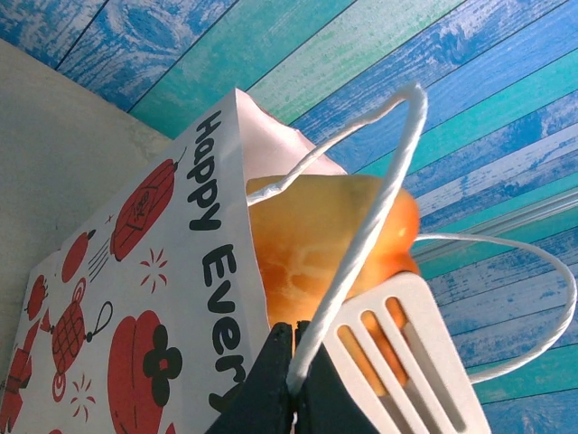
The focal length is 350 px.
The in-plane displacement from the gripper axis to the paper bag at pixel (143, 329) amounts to 0.068 m left and 0.045 m down.
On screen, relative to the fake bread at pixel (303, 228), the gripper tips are lower.
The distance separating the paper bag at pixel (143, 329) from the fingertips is 0.095 m.
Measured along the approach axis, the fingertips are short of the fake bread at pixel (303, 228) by 0.065 m.
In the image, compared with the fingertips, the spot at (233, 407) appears lower.
